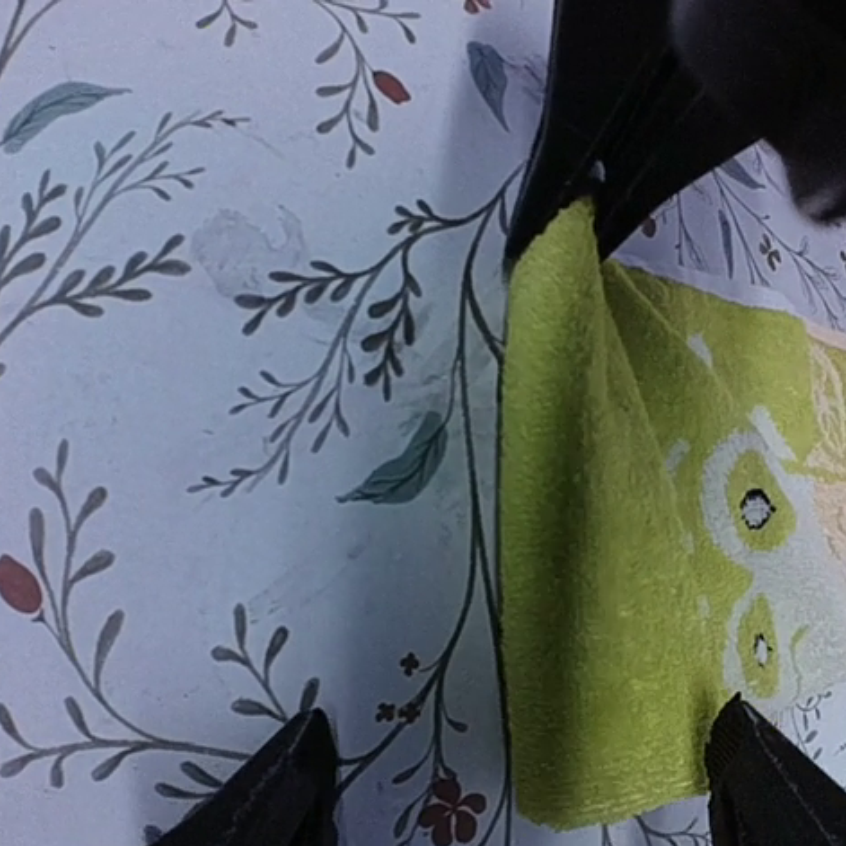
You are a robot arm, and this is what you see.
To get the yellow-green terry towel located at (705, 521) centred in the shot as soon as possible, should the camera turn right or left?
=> right
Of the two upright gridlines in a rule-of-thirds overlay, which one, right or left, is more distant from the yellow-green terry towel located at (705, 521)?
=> left
